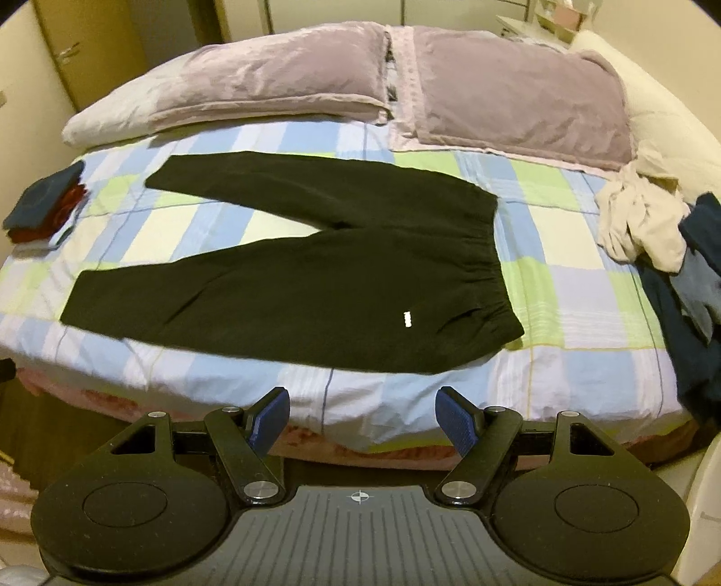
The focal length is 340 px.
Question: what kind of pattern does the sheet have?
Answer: it has a checked pattern in blue, green, white and pale yellow.

Question: What's the depth of the checked bedsheet located at [586, 289] in this frame? Roughly is fine.
Answer: 52 cm.

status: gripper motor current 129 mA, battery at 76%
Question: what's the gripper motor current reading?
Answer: 129 mA

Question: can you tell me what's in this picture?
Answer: a robot gripper is in front of a bed with a dark pair of trousers laid out on it, with pillows at the back and other clothes at the sides.

Question: please estimate depth for pixel [364, 101]
Roughly is fine.
Answer: 76 cm.

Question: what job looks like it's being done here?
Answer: probably folding laundry

